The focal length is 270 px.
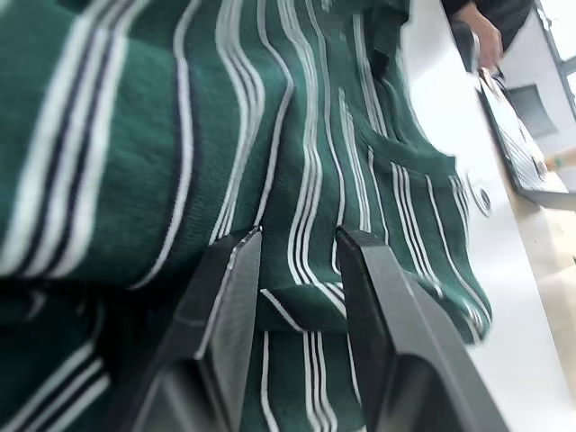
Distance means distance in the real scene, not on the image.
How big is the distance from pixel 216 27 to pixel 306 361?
130 millimetres

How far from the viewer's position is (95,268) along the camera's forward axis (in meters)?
0.06

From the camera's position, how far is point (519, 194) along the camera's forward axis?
0.46 m

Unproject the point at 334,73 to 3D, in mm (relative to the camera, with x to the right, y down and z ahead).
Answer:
(26, -96, 170)

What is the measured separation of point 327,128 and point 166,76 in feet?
0.27

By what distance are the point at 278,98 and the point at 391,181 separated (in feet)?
0.29

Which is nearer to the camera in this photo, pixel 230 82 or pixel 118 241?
pixel 118 241

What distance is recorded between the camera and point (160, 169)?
0.07 meters

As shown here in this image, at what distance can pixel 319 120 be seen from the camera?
133mm

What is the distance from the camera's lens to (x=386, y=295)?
6.1 centimetres

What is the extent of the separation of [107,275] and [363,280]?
6.0 cm

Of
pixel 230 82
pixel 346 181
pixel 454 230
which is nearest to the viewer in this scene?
pixel 230 82

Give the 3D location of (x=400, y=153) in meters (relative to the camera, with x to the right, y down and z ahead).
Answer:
(0.071, -0.049, 0.178)

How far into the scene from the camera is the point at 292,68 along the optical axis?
130 millimetres

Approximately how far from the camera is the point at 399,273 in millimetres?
67

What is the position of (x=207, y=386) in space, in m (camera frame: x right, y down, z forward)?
(-0.017, 0.031, 0.054)

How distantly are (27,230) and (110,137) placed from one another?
0.03 metres

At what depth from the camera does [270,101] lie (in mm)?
109

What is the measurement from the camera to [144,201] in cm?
6.4

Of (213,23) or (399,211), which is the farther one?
(399,211)

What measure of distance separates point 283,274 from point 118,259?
0.05m

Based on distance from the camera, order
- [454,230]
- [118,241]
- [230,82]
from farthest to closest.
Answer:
[454,230]
[230,82]
[118,241]

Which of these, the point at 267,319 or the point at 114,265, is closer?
the point at 114,265
